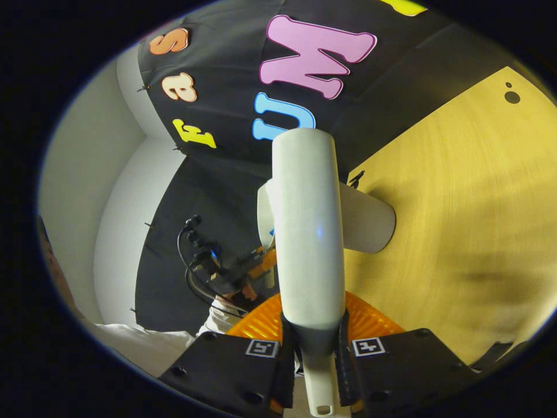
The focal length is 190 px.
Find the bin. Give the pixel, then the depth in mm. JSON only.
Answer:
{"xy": [367, 223], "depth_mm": 465}

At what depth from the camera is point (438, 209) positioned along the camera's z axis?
0.329 metres

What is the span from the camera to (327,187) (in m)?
0.089

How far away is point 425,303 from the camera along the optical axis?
0.845 feet

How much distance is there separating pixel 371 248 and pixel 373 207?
0.145 meters

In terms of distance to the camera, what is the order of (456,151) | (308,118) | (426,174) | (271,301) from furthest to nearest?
(308,118) > (426,174) > (456,151) > (271,301)

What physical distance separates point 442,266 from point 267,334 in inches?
15.81

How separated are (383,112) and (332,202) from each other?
2.353 feet

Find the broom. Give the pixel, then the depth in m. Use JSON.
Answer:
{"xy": [307, 232], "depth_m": 0.086}

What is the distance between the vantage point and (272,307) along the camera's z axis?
102 mm

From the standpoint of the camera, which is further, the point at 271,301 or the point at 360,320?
the point at 271,301

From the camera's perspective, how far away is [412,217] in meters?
0.421

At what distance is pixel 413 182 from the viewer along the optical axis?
0.460 m

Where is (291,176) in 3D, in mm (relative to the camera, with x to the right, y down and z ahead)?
(6, -18, 90)

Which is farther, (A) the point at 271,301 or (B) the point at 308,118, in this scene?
(B) the point at 308,118

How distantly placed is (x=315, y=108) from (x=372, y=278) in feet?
2.526

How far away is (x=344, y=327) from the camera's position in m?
0.074

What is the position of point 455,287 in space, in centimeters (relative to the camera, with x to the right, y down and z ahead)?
(32.9, 17.3, 20.2)

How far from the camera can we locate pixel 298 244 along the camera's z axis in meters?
0.086
